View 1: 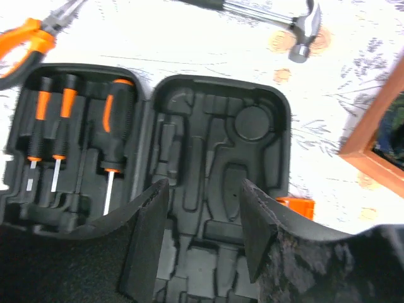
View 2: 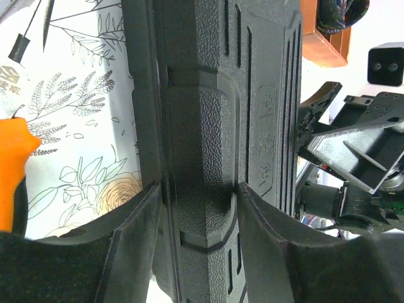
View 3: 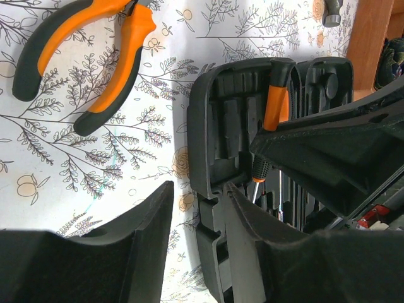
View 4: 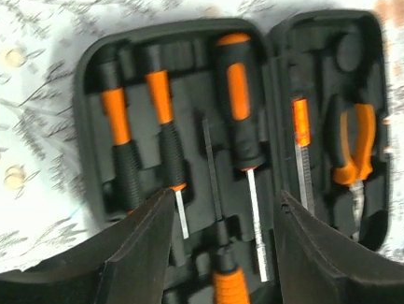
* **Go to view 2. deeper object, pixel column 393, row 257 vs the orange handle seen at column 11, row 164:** the orange handle seen at column 11, row 164
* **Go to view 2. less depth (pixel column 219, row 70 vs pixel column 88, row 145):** pixel column 219, row 70
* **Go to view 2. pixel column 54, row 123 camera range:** 12.3 cm
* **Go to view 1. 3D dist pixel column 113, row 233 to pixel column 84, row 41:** 30.7 cm
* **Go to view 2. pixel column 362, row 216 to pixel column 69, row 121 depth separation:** 26.2 cm
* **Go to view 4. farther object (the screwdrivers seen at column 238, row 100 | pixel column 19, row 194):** the screwdrivers seen at column 238, row 100
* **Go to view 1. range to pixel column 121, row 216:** 8.8 cm
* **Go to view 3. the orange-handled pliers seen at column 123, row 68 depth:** 15.7 cm
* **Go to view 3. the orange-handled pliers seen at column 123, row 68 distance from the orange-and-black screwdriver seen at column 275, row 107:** 10.4 cm
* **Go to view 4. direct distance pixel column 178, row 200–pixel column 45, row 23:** 13.2 cm
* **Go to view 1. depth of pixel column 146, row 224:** 9.6 cm
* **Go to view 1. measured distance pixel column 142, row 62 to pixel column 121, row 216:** 24.5 cm
